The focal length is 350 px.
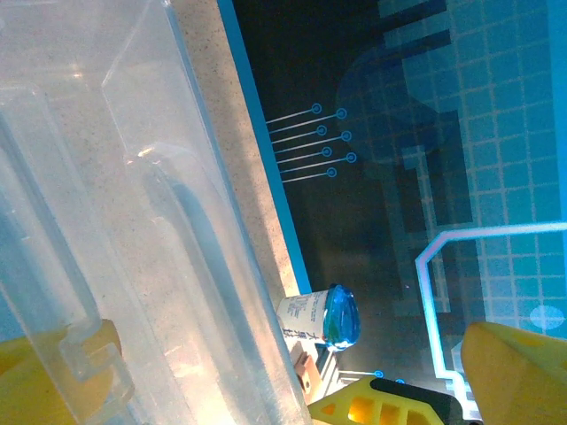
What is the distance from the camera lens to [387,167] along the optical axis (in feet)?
1.839

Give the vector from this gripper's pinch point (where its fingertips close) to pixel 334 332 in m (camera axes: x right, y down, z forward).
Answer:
(0.071, 0.136, 0.392)

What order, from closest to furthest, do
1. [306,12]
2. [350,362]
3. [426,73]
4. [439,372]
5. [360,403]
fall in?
[360,403], [426,73], [306,12], [439,372], [350,362]

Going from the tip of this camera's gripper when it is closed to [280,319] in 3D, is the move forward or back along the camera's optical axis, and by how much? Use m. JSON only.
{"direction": "forward", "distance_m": 0.442}

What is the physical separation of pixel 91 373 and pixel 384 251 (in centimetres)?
57.4

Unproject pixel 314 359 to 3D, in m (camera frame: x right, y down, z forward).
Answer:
(0.057, 0.277, 0.643)

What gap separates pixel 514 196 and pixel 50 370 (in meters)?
0.583

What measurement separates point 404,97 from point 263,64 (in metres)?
0.240

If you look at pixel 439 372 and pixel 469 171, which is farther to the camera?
pixel 439 372

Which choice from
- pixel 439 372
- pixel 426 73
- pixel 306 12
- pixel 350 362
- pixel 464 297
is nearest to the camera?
pixel 426 73

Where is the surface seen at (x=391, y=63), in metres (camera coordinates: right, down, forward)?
(0.160, -0.221, 0.510)

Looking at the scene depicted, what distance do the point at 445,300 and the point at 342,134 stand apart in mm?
338

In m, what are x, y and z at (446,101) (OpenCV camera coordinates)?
(0.237, -0.161, 0.497)

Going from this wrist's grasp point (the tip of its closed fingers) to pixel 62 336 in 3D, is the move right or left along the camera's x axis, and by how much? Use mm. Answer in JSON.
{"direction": "left", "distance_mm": 52}

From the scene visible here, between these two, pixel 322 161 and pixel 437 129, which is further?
pixel 322 161

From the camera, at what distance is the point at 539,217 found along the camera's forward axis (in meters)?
0.498

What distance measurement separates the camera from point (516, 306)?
551 mm

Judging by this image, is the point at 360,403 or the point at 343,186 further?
the point at 343,186

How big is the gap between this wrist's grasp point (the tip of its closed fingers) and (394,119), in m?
0.504

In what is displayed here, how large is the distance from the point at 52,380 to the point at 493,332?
3.82 inches

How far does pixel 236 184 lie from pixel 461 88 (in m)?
0.347

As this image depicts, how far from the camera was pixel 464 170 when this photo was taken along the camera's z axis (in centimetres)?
51.7

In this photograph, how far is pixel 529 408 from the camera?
0.068m

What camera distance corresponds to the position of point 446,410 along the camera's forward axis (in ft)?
0.493

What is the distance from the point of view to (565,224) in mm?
488

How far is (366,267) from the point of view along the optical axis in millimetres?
633

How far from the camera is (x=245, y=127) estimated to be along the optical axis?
538 mm
